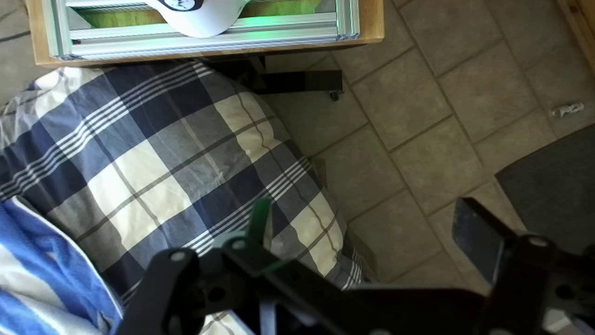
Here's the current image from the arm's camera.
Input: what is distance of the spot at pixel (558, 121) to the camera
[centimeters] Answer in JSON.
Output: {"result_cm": 135.4}
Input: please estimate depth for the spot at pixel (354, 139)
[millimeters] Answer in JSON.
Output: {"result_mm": 1368}
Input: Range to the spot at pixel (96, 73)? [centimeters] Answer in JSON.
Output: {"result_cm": 66.2}
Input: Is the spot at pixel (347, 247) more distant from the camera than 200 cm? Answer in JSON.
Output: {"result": false}
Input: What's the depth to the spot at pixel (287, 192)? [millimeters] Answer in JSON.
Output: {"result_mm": 780}
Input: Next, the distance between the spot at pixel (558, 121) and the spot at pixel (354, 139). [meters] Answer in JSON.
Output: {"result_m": 0.809}
